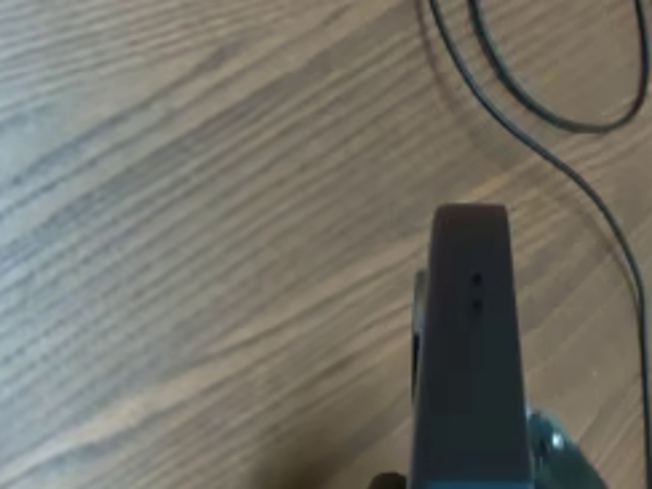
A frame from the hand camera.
The camera's distance to the point at <145, 252> comes out to 385mm.
The camera sees the point at <289, 180> at a depth of 427mm.
Relative to the camera, the point at <311, 156> sits at a depth of 435mm.
Measured from the camera, the point at <287, 22> is 434mm away.
The image puts the point at <346, 391> at a depth of 433mm.
From the point at <575, 287> to the point at <346, 391> it is 183mm.
Looking at the point at <575, 287> and the point at <108, 52>, what sits nearer the lens is the point at <108, 52>.
As the crow flies, the point at <108, 52> to the point at <289, 180> is 99mm.
